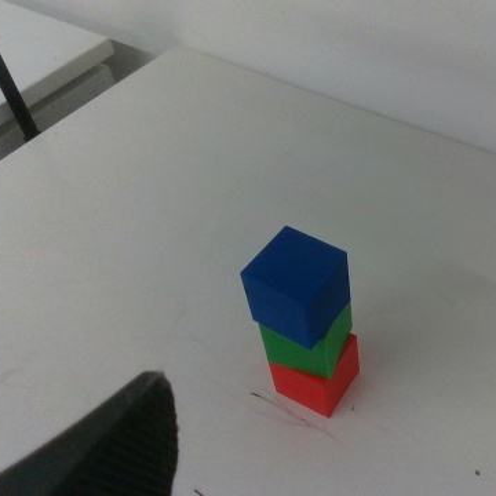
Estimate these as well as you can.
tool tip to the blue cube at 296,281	256 mm
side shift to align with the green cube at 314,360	left: 18 mm
